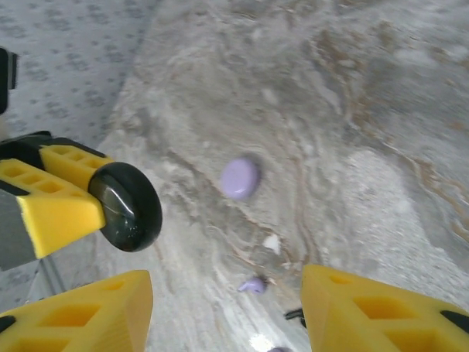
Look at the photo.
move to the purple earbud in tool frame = Right by 0.030 meters, down by 0.169 meters, forward by 0.157 meters
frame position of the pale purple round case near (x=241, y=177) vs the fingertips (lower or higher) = Higher
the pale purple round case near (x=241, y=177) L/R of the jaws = Right
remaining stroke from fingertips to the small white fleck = 0.181 meters
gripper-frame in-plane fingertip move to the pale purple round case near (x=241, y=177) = Right by 0.021 meters, down by 0.086 meters
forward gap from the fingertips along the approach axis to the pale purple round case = 0.237 meters
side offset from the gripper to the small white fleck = Right by 0.051 meters
